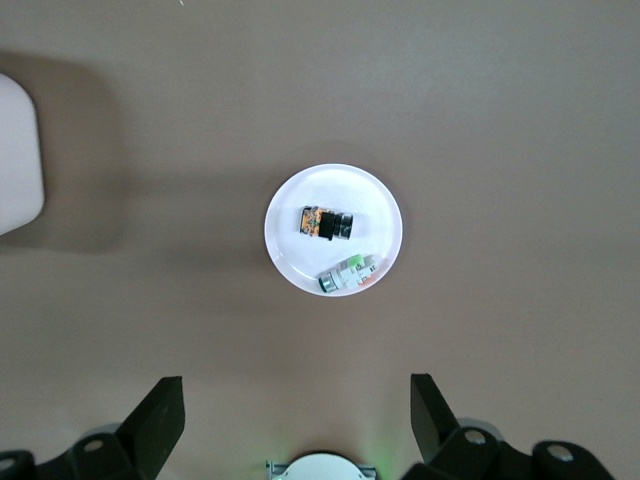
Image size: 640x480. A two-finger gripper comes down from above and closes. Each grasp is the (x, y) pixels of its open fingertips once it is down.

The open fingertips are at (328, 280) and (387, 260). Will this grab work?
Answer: No

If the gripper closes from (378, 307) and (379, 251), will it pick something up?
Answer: No

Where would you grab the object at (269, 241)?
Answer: [[328, 261], [387, 279]]

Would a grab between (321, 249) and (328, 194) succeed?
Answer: Yes

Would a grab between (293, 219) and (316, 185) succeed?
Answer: No

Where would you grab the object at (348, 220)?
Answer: [[323, 242], [330, 202]]

